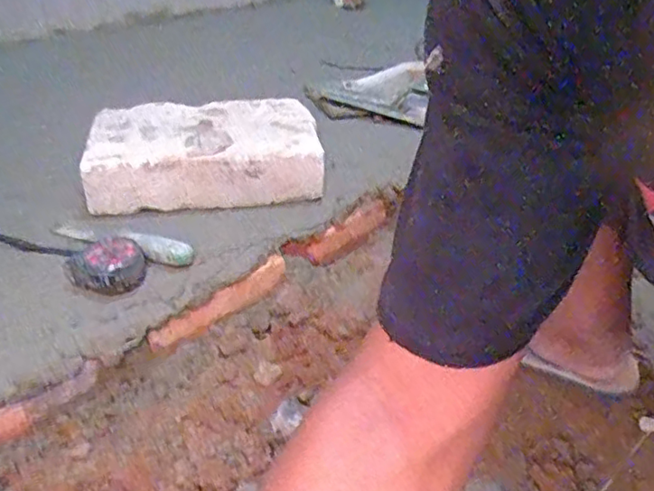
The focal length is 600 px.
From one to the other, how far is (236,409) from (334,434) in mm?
322

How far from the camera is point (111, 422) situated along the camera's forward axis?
59.4cm

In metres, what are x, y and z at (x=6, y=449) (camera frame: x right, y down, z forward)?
(-0.291, 0.186, 0.547)

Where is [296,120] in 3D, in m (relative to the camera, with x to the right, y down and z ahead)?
(-0.044, -0.181, 0.868)

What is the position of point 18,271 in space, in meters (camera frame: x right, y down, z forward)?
(-0.329, 0.027, 0.642)

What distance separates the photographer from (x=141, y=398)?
24.32 inches

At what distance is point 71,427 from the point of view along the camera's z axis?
0.582m

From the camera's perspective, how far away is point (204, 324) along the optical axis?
2.211 ft

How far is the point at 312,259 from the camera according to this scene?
77.1 centimetres

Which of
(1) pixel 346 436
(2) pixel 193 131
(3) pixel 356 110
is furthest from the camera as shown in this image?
(3) pixel 356 110

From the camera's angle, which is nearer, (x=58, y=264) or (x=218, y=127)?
(x=58, y=264)

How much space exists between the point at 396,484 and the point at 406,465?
1.1 centimetres

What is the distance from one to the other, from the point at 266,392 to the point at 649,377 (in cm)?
42.3

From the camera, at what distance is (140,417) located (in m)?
0.601

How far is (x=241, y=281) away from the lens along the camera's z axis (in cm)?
70.0

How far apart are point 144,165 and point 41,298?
0.209 metres

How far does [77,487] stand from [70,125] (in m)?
0.522

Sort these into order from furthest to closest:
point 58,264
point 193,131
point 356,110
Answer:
1. point 356,110
2. point 193,131
3. point 58,264

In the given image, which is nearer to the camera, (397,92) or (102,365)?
(102,365)

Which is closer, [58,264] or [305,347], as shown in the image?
[58,264]

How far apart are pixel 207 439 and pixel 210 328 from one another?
0.436ft

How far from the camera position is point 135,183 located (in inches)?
29.21

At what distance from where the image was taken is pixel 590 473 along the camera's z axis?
1.876ft
